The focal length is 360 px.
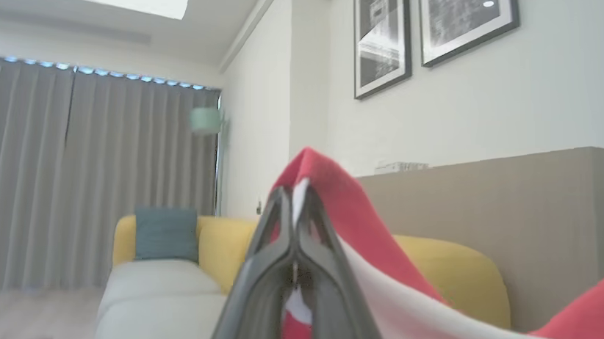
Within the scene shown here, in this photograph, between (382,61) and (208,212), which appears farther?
(208,212)

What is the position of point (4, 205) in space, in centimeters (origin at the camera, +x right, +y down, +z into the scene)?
(-263.7, 31.7, 304.0)

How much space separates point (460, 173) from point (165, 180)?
10.682 feet

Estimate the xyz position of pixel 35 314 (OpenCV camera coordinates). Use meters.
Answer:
(-1.819, 0.995, 2.355)

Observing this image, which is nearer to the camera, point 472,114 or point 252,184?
point 472,114

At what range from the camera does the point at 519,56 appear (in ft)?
3.793

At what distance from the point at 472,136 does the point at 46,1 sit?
11.203ft

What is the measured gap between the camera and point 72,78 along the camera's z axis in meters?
3.412

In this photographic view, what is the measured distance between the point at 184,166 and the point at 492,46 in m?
3.206

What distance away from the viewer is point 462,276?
30.47 inches

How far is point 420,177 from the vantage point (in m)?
1.161

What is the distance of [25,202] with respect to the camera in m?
3.116

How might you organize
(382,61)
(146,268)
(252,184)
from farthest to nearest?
(252,184) > (146,268) > (382,61)

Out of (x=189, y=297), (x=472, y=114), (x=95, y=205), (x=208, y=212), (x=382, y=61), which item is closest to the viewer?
(x=472, y=114)

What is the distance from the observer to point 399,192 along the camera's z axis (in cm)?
124.9

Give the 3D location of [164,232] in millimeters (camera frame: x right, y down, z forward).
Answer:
(-1048, 478, 2706)

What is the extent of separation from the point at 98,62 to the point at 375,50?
2981mm

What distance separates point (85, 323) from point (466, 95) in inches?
99.13

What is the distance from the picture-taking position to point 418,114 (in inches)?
61.54

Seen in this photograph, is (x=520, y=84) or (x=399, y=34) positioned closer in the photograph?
(x=520, y=84)

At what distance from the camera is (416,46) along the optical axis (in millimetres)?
1602

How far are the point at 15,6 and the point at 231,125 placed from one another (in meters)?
2.110

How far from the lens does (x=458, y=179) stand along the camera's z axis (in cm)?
102.5
